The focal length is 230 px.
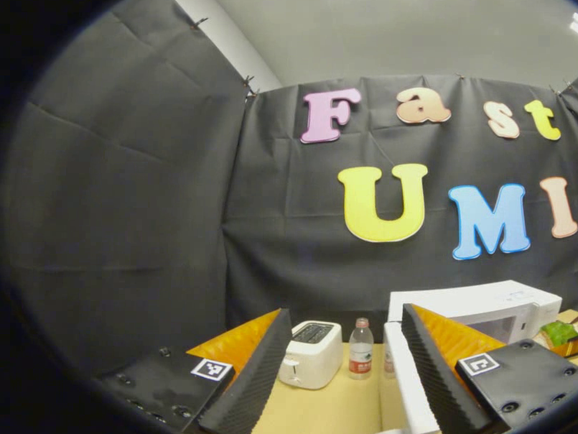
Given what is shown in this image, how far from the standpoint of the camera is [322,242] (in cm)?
86.2

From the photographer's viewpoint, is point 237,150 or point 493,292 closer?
point 493,292

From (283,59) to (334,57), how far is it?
2.089 ft

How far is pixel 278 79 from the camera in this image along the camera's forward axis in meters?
2.53

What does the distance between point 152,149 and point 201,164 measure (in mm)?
250

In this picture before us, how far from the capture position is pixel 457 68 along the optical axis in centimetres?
147.5

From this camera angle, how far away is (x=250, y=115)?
3.850 ft

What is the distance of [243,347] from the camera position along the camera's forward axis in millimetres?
101

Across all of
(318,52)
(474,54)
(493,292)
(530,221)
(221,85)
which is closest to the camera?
(493,292)

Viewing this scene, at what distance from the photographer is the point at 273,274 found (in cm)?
90.5

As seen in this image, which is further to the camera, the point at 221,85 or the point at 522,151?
the point at 221,85

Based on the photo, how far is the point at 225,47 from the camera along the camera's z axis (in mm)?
1597

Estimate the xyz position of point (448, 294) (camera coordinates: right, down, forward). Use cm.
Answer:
(45.0, 27.2, 52.0)

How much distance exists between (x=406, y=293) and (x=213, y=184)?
2.939 ft

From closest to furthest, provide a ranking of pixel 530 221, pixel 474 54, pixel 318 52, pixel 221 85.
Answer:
1. pixel 530 221
2. pixel 221 85
3. pixel 474 54
4. pixel 318 52

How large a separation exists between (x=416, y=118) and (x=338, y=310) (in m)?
1.01

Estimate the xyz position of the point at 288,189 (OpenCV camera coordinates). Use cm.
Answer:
(-0.5, -13.3, 97.6)

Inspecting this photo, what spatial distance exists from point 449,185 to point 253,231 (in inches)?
33.09

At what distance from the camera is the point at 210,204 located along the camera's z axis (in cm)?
94.8

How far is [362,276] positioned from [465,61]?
2.67 m

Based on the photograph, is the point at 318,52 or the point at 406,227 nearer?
the point at 406,227

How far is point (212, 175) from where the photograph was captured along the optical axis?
3.181 ft

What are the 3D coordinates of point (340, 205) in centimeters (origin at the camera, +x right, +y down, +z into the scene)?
(20.0, -4.9, 87.3)
